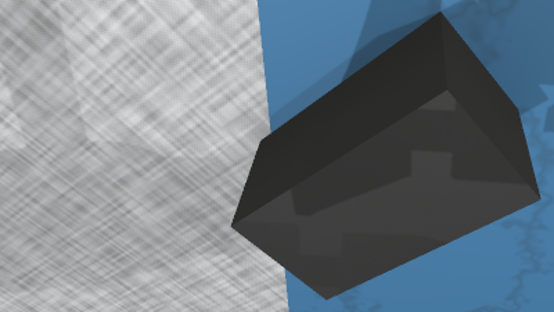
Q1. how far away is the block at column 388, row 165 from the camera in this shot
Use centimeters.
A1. 14.8 centimetres

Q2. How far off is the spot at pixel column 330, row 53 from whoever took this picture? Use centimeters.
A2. 18.1 centimetres

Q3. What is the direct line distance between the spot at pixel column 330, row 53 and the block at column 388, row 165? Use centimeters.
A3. 5.0 centimetres

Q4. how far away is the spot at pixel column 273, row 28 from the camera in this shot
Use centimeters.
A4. 17.9 centimetres

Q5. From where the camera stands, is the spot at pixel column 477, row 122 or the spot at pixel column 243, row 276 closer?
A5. the spot at pixel column 477, row 122

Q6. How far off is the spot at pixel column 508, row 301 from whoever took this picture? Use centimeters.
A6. 24.0 centimetres

